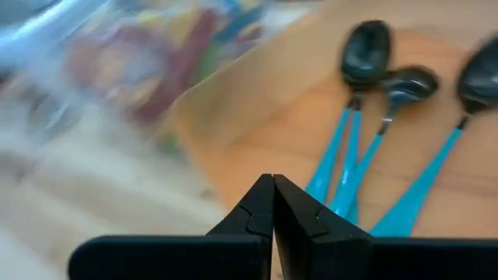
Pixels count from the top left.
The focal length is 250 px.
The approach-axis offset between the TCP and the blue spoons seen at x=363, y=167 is 2.8 in.
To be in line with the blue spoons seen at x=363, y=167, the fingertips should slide 2.9 in right.
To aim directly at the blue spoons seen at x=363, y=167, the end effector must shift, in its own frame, down.
